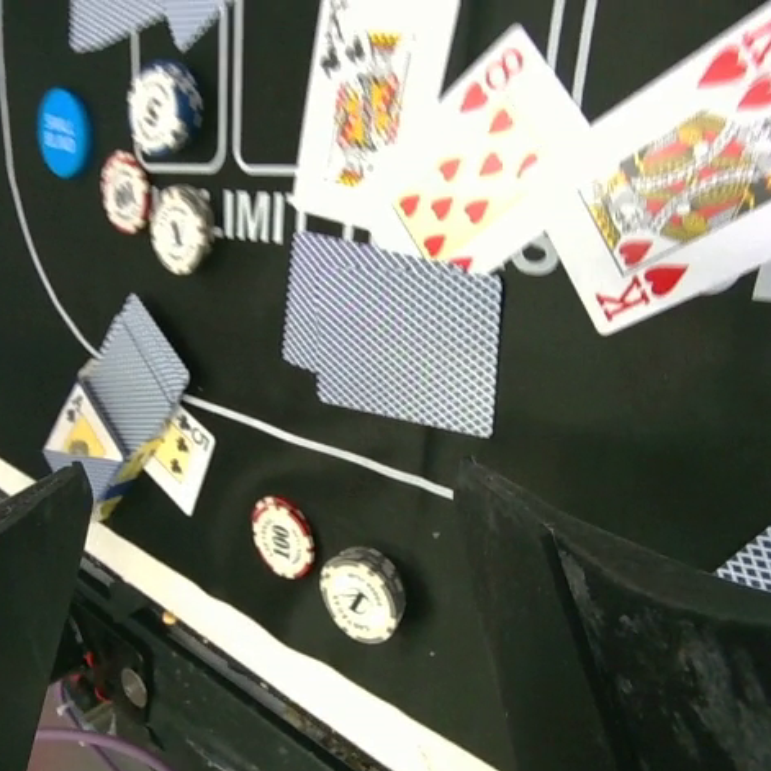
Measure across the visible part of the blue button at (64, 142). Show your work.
Real size ≈ 5.0 cm
Edges: (64, 90), (64, 177)
Apparent size = 177 - 90 = 87 px
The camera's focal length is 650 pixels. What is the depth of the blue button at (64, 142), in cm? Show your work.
Depth = focal length × real size / apparent size = 650 × 5.0 / 87 = 37.4 cm
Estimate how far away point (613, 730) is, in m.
0.078
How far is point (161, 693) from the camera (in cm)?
46.4
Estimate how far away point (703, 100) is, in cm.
18.3
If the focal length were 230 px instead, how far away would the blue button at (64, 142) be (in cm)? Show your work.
Depth = focal length × real size / apparent size = 230 × 5.0 / 87 = 13.2 cm
